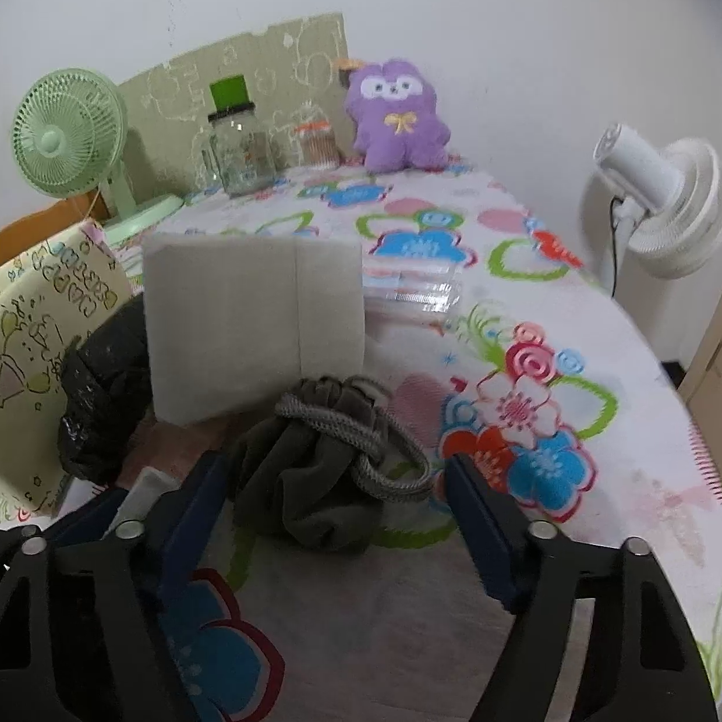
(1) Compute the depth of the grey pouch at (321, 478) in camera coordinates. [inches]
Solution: Its depth is about 4.2 inches.
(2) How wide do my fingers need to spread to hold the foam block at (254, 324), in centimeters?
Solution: Close to 6.1 centimeters.
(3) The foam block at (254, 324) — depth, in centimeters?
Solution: Approximately 12.3 centimeters.
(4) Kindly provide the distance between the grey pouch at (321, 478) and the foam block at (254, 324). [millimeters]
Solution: Just about 57 millimeters.
